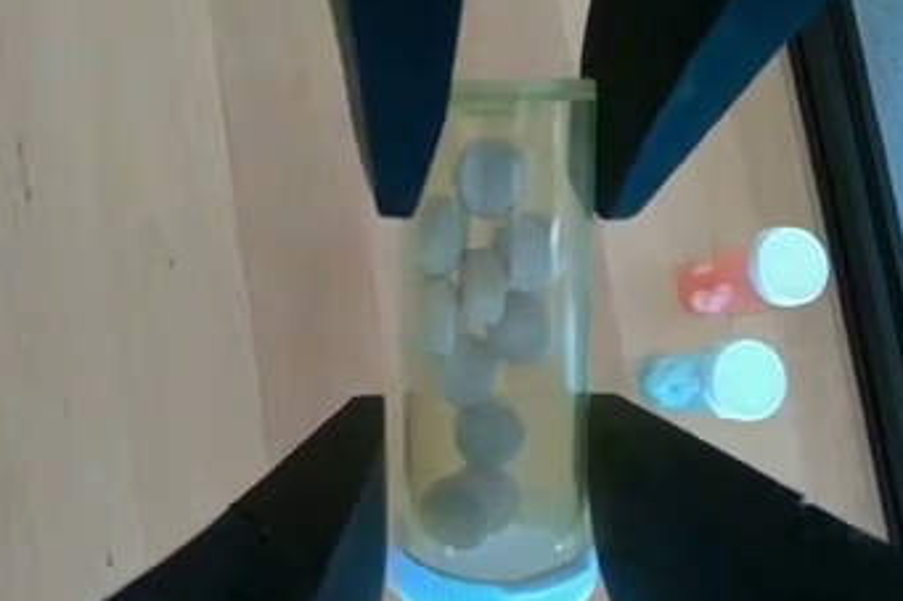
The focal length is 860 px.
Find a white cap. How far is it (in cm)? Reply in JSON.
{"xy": [787, 252], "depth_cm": 29.4}
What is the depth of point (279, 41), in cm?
33.2
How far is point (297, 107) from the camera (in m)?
0.33
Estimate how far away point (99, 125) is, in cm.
31.7
